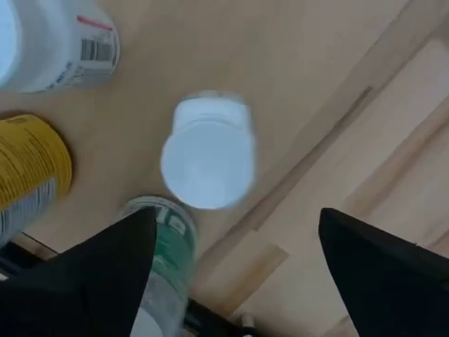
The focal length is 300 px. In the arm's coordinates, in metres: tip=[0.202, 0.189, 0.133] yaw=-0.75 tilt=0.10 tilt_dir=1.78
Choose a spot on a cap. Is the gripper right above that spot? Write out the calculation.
Cap: at (209, 151)
Where the gripper would land: (244, 199)
Error right in the picture: about -0.015 m
Error up in the picture: about 0.022 m
Picture right, in the arm's axes = (cos(yaw), sin(yaw)) = (cos(-0.75), sin(-0.75)) = (0.732, -0.682)
Picture up, in the arm's axes = (-sin(yaw), cos(yaw)) = (0.682, 0.732)
Move = error right * picture right + error up * picture up = -0.015 * (0.732, -0.682) + 0.022 * (0.682, 0.732) = (0.004, 0.026) m
New position = tip + move = (0.202, 0.189) + (0.004, 0.026) = (0.206, 0.215) m
Length of the move = sqrt(0.004^2 + 0.026^2) = 0.026 m
Lined up (within 0.02 m)? 0.026 >= 0.02, so no
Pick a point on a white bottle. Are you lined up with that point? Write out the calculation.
White bottle: at (25, 46)
Where the gripper would land: (244, 199)
Error right in the picture: about -0.081 m
Error up in the picture: about 0.062 m
Picture right, in the arm's axes = (cos(yaw), sin(yaw)) = (cos(-0.75), sin(-0.75)) = (0.732, -0.682)
Picture up, in the arm's axes = (-sin(yaw), cos(yaw)) = (0.682, 0.732)
Move = error right * picture right + error up * picture up = -0.081 * (0.732, -0.682) + 0.062 * (0.682, 0.732) = (-0.017, 0.101) m
New position = tip + move = (0.202, 0.189) + (-0.017, 0.101) = (0.185, 0.290) m
Length of the move = sqrt((-0.017)^2 + 0.101^2) = 0.102 m
Lined up (within 0.02 m)? 0.102 >= 0.02, so no
